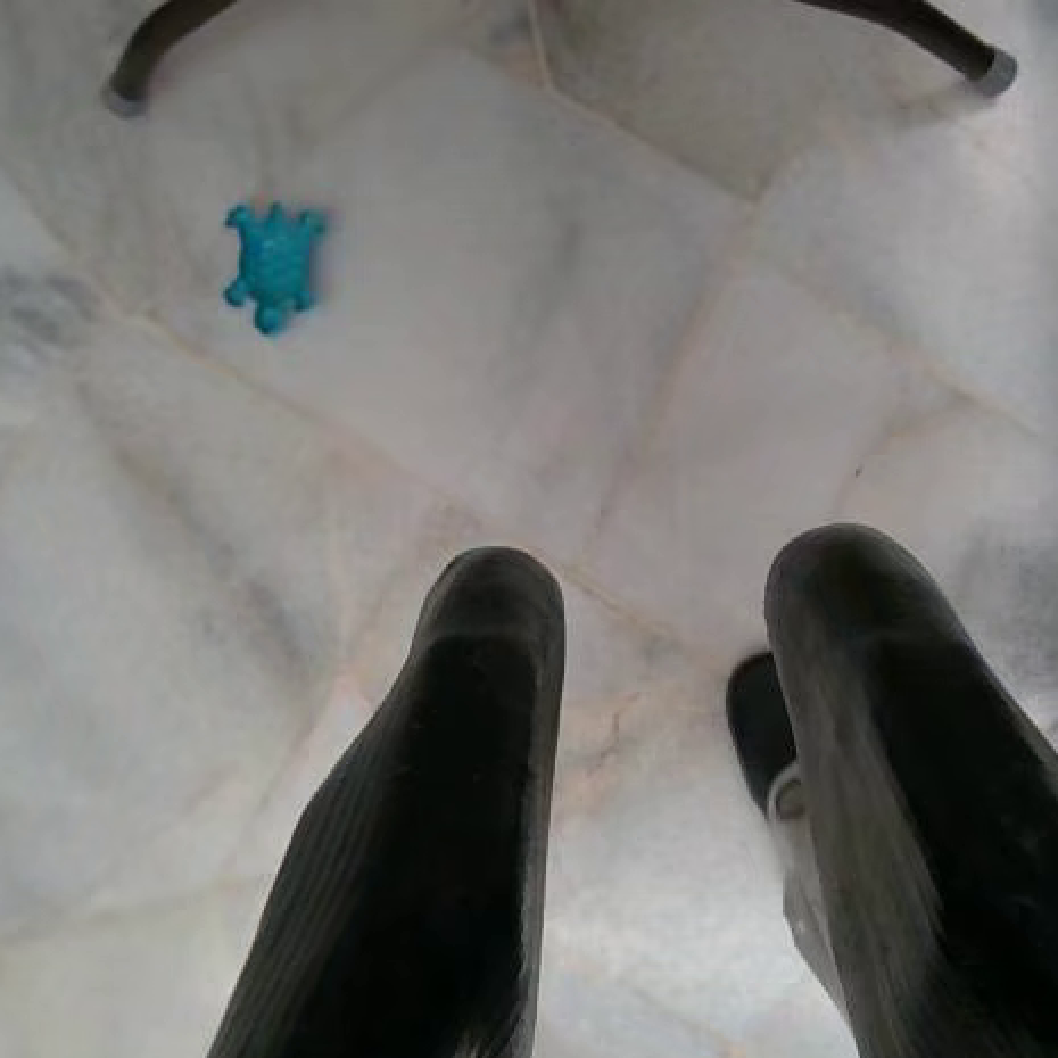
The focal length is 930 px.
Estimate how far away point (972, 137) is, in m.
0.621
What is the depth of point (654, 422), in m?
0.640
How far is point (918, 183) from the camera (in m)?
0.624
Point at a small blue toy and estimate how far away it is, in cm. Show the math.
Pixel: (278, 240)
Edges: (275, 203), (275, 333)
Apparent size = 333 - 203 = 130 px
Real size ≈ 9.1 cm
Distance = focal length * real size / apparent size = 930 * 9.1 / 130 = 65.1 cm
